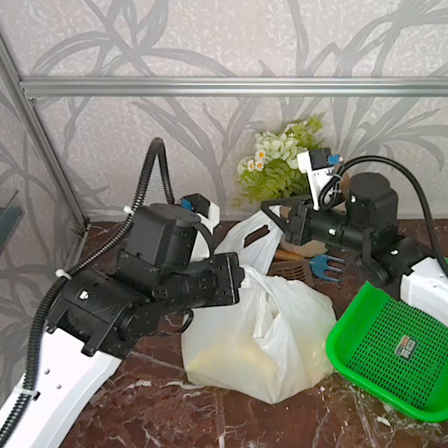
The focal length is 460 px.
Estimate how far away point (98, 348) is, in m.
0.409
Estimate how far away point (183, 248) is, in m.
0.479
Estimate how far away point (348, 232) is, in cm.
67.8
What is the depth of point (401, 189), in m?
1.216
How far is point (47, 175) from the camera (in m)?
1.109
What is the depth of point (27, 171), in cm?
102.7
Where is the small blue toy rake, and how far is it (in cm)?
(316, 265), 111.3 cm
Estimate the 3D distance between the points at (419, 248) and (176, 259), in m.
0.339
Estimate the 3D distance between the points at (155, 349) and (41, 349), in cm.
58.3
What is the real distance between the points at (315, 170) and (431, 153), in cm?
55.3
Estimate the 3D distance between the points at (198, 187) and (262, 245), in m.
0.487
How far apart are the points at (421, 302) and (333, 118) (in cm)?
59.4
